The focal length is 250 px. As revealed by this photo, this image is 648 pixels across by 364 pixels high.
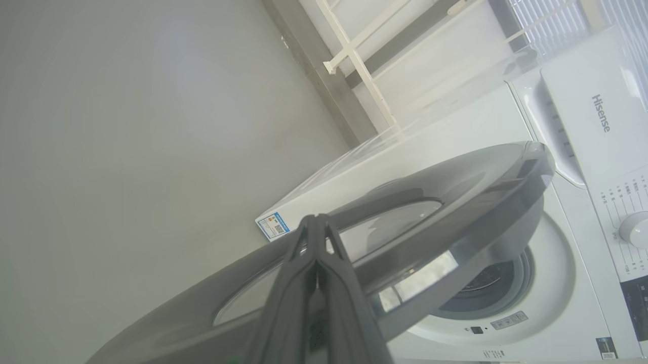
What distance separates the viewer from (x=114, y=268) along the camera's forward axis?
1.647 feet

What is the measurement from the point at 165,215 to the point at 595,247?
2.957ft

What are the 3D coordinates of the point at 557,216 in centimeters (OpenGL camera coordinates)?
(39.2, -3.6, -40.7)

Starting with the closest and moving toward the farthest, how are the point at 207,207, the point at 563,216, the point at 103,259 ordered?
the point at 563,216 < the point at 103,259 < the point at 207,207

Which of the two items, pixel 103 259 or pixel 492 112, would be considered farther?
pixel 103 259

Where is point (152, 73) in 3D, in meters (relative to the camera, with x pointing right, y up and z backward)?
(-0.523, 0.366, -0.723)

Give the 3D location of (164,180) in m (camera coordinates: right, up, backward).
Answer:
(-0.426, 0.038, -0.646)

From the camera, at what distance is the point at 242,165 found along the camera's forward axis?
0.844 metres

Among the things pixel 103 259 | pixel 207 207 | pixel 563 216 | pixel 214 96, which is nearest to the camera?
pixel 563 216

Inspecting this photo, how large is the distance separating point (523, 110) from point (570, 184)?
0.487 feet

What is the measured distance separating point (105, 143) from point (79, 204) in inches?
6.43

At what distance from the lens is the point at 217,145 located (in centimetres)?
80.3

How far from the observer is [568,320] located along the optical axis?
50.2 centimetres

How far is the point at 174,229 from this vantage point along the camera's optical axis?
62.0 cm

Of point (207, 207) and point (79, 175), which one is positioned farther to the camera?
point (207, 207)

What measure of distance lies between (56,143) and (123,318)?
15.89 inches

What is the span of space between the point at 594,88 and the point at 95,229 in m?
0.892

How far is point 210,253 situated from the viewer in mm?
660

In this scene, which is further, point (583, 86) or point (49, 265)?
point (49, 265)

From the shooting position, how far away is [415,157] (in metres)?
0.446

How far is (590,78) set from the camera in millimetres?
306

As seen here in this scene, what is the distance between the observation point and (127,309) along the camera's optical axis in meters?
0.490

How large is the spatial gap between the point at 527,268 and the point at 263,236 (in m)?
0.678
